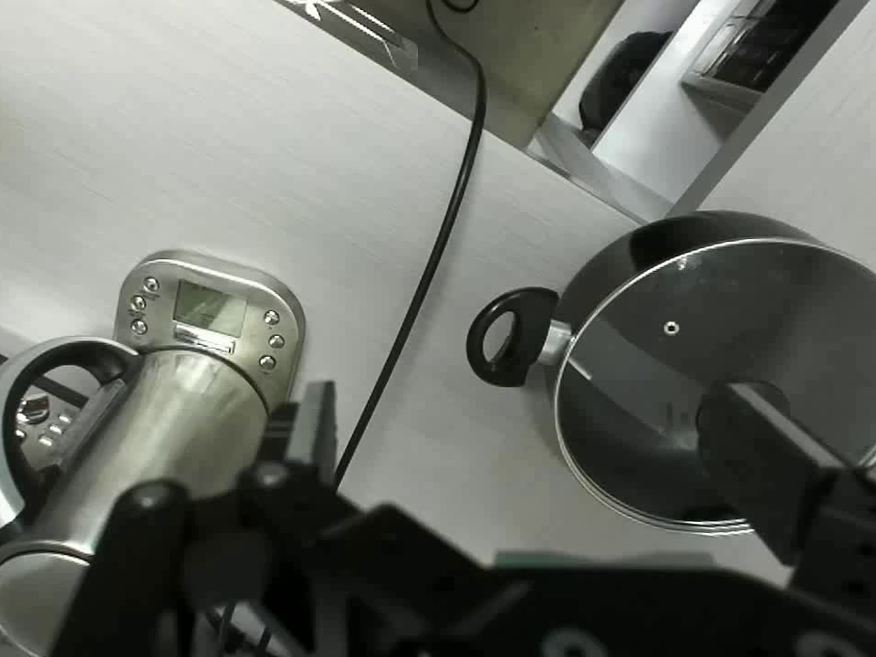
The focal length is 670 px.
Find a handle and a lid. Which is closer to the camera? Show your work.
Handle: pixel (532, 302), depth ≈ 47.5 cm
Lid: pixel (767, 311), depth ≈ 53.8 cm
Depths: 47.5 < 53.8
Closer to the camera: handle
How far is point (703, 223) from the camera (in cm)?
48.3
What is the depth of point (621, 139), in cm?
92.8
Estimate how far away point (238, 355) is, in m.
0.619
